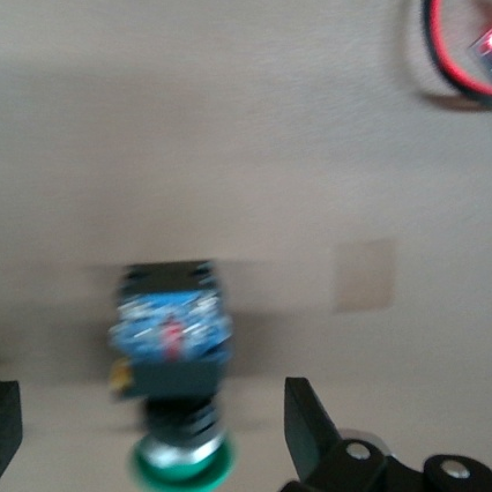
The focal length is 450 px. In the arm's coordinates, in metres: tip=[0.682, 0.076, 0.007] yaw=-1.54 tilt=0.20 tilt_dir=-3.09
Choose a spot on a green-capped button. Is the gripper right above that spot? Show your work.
Green-capped button: at (171, 382)
Going straight down, the gripper lands at: (155, 389)
Offset right in the image ~ 0.006 m
Offset up in the image ~ 0.011 m
Image right, in the arm's axes = (cos(yaw), sin(yaw)) = (cos(-1.54), sin(-1.54)) = (0.031, -1.000)
Image up, in the arm's axes = (-sin(yaw), cos(yaw)) = (1.000, 0.031)
Move = offset right * image right + offset up * image up = 0.006 * (0.031, -1.000) + 0.011 * (1.000, 0.031) = (0.011, -0.006) m
Target = tip + move = (0.682, 0.076) + (0.011, -0.006) = (0.693, 0.070) m
Distance to move = sqrt(0.011**2 + (-0.006)**2) = 0.013 m
Lined up (within 0.02 m)? 0.013 < 0.02, so yes
